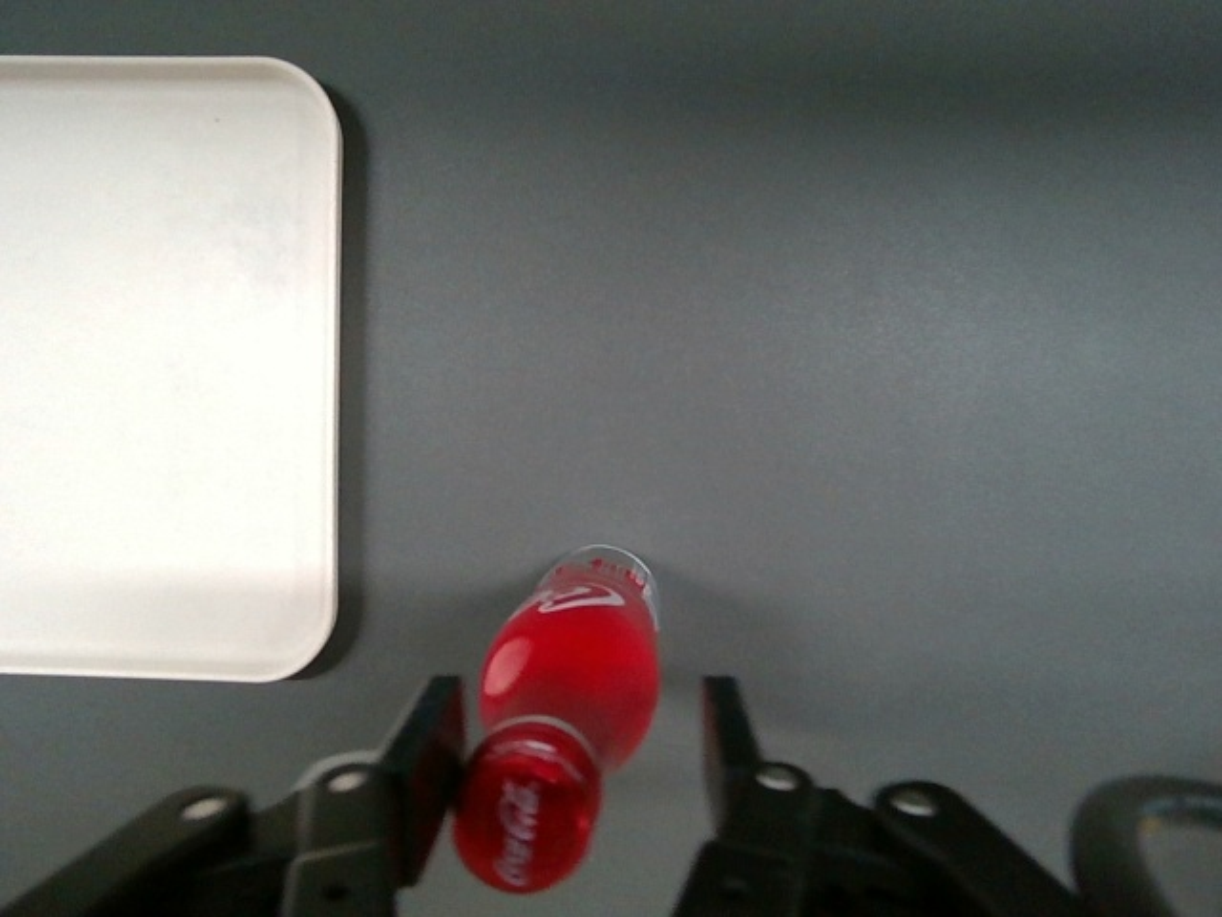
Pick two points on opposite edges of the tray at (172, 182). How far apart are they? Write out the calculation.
Real size ≈ 27.0 cm
Edges: (170, 60), (170, 677)
Size in the image = 677 − 60 = 617 px
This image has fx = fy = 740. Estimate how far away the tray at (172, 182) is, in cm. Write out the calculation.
Distance from the camera = focal length × real size / size in the image = 740 × 27.0 / 617 = 32.4 cm
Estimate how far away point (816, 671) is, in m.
0.32
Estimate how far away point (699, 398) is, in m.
0.31
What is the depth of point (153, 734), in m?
0.33
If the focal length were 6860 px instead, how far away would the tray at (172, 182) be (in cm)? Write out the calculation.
Distance from the camera = focal length × real size / size in the image = 6860 × 27.0 / 617 = 300.2 cm
